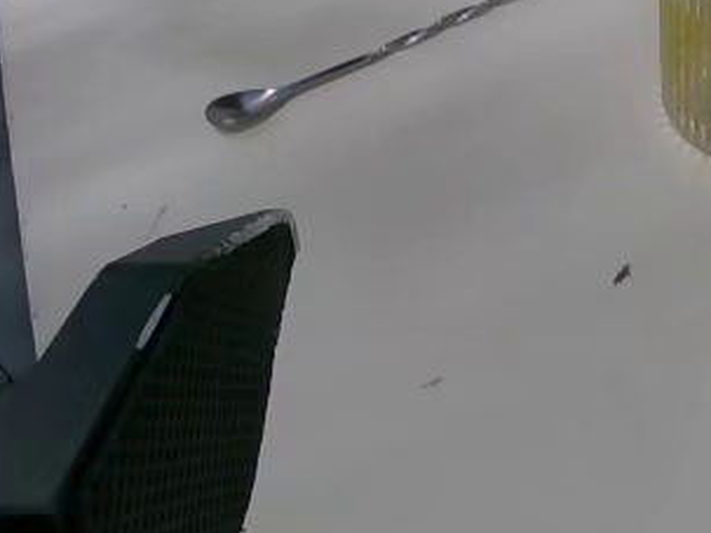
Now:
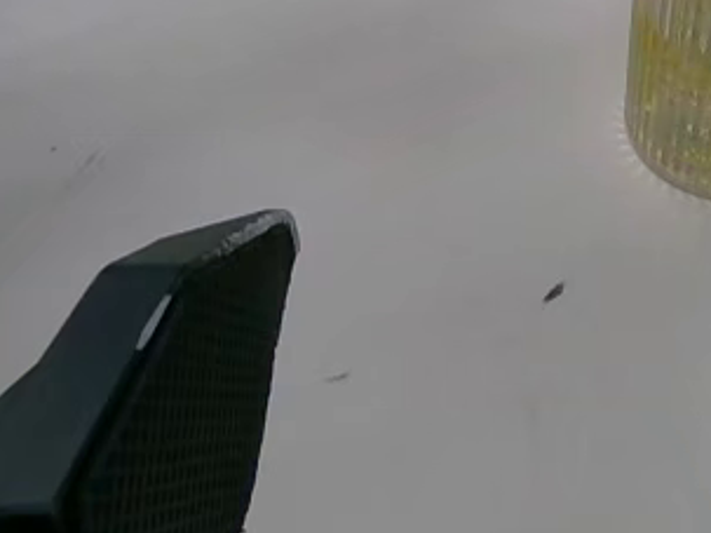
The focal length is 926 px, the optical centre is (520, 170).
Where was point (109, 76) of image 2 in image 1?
[165, 130]
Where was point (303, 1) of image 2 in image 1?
[338, 36]
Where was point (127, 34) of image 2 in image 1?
[176, 89]
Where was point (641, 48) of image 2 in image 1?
[673, 32]
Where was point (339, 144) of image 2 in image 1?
[394, 164]
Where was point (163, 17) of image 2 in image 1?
[207, 69]
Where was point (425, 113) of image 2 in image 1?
[472, 125]
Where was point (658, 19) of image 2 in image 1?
[687, 2]
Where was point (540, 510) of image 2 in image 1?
[644, 478]
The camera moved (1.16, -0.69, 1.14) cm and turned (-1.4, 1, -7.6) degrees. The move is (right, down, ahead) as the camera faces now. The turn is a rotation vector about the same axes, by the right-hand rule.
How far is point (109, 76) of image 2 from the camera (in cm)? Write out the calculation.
Same point in image 1: (165, 130)
Lens distortion: small
With the camera's turn undone = (165, 130) rotated by (1.4, -1, 7.6) degrees = (156, 59)
Parallax in x = 156 - 109 = 47 px
Pixels from centre = 156 - 520 = -364 px
Depth = (focal length · move right - pixels from centre · move ahead) / parallax = (926 · 1.16 - (-364) · 1.14) / 47 = (1074.16 - (-414.96)) / 47 = 1489.12 / 47 = 31.7 cm
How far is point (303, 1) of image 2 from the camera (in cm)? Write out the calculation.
Same point in image 1: (338, 36)
Lens distortion: small
With the camera's turn undone = (338, 36) rotated by (1.4, -1, 7.6) degrees = (341, -12)
Parallax in x = 341 - 303 = 38 px
Pixels from centre = 341 - 520 = -179 px
Depth = (focal length · move right - pixels from centre · move ahead) / parallax = (926 · 1.16 - (-179) · 1.14) / 38 = (1074.16 - (-204.06)) / 38 = 1278.22 / 38 = 33.6 cm
